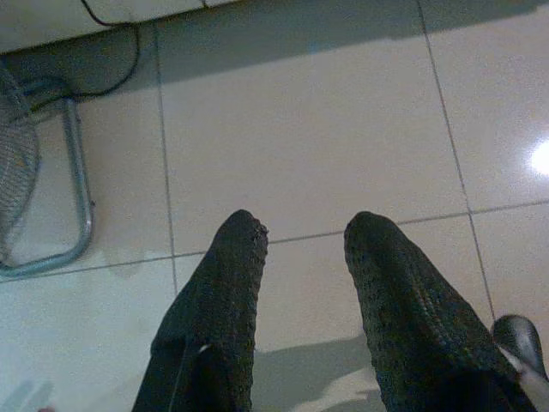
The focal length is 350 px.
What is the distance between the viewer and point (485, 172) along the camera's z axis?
0.64 m

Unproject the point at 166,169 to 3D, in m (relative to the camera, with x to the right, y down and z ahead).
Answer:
(-0.229, -0.076, 0.712)

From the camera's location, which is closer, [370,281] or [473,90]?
[370,281]

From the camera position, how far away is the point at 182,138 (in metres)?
0.73

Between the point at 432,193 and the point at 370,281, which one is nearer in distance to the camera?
the point at 370,281

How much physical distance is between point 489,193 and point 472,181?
0.04 m

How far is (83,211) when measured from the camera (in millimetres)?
701

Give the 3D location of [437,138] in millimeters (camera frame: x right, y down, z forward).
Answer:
(306, -130, 663)

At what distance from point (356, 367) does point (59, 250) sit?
0.62 meters

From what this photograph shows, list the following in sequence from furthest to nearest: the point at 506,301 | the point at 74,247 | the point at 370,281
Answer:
the point at 74,247, the point at 506,301, the point at 370,281

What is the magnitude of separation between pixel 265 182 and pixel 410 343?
630 mm

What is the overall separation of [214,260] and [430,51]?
77.9 centimetres

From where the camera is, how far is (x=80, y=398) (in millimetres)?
641

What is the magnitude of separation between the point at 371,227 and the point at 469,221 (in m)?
0.62

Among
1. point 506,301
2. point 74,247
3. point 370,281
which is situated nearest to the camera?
point 370,281

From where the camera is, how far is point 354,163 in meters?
0.67

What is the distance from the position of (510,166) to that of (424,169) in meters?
0.15

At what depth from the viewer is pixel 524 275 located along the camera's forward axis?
598 mm

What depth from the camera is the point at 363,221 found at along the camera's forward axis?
9.5cm

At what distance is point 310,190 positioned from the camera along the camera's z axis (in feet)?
2.20

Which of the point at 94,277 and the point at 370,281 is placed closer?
the point at 370,281

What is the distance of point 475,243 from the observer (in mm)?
618

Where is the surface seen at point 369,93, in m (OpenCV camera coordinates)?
(0.185, -0.230, 0.701)
